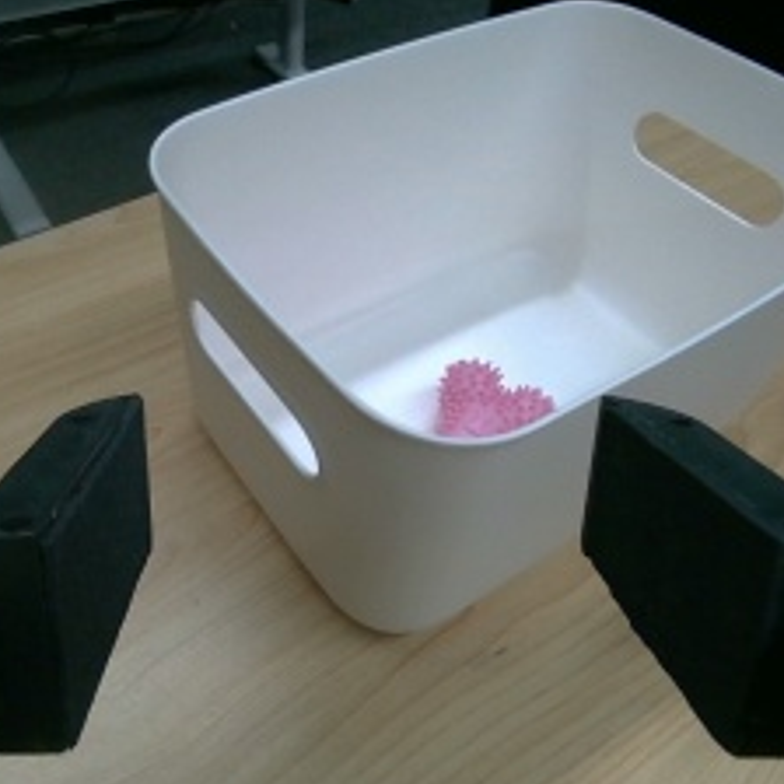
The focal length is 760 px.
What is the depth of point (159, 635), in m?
0.31
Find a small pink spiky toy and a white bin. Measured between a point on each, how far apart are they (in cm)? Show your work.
Small pink spiky toy: at (484, 411), depth ≈ 34.4 cm
White bin: at (428, 218), depth ≈ 40.5 cm
Offset in the image plane ≈ 10.3 cm
Depth offset = 40.5 - 34.4 = 6.1 cm
Straight-line distance = √(offset in the image plane² + depth offset²) = √(10.3² + 6.1²) = 12.0 cm
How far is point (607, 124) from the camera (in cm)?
38.9
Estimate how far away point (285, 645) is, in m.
0.31
